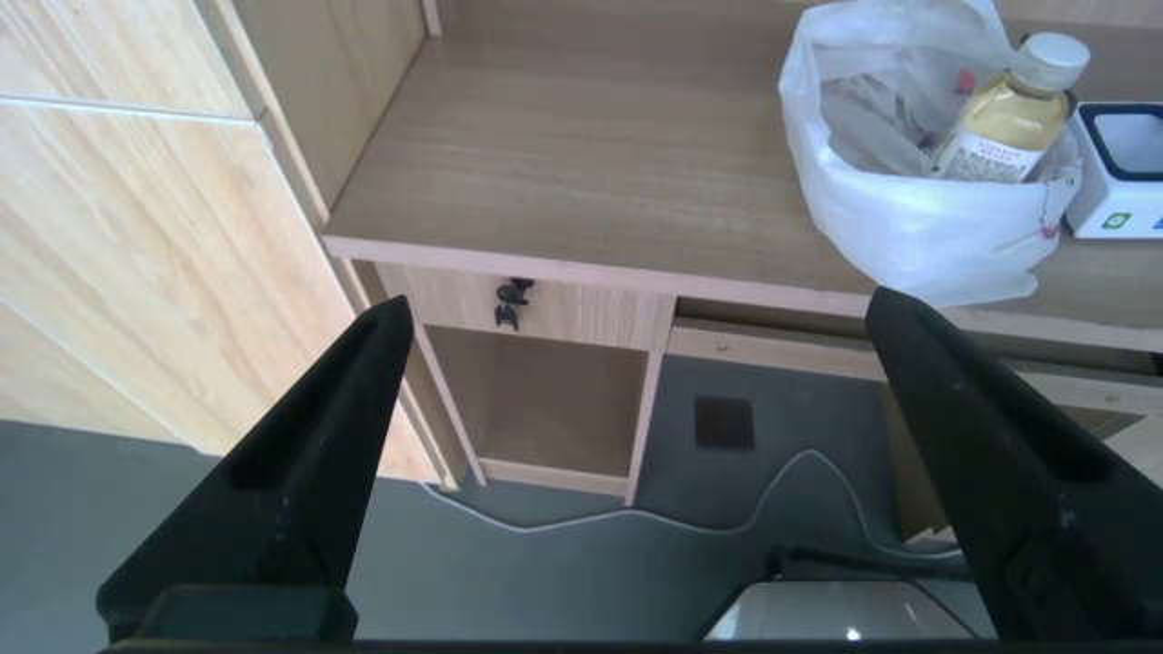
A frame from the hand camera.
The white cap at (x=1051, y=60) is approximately 0.040 m in width.
